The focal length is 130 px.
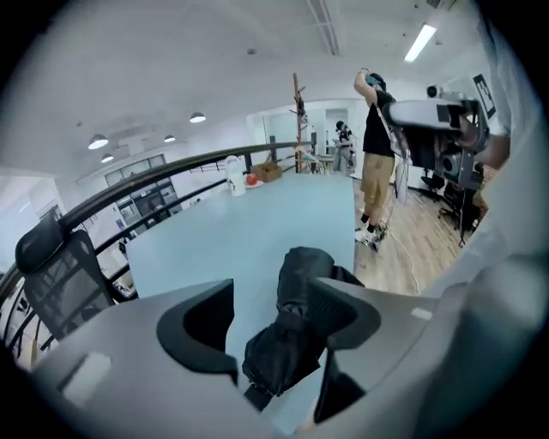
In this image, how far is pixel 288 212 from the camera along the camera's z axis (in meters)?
0.524

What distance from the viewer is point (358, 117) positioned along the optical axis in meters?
3.252

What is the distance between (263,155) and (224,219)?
4.706m

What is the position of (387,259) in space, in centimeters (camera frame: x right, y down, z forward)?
(123.5, 45.3, 109.0)

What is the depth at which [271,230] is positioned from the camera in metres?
0.433

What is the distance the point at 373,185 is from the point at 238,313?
5.058 ft

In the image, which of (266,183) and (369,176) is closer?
(266,183)

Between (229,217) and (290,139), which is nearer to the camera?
(229,217)

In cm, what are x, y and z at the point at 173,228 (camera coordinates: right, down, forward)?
(-44.1, 5.0, 49.6)

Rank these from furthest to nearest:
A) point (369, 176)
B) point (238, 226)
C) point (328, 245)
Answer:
point (369, 176), point (238, 226), point (328, 245)

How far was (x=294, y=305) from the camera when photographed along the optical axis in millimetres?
151

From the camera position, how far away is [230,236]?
1.387 feet

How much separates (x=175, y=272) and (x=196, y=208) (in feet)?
1.423

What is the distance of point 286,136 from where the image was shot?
4615 millimetres

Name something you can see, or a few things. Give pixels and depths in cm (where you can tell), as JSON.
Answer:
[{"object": "person", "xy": [377, 154], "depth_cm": 95.8}, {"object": "umbrella", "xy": [296, 326]}]

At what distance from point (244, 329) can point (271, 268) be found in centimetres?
14.7

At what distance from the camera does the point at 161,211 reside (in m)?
0.635

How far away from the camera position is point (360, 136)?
3485mm
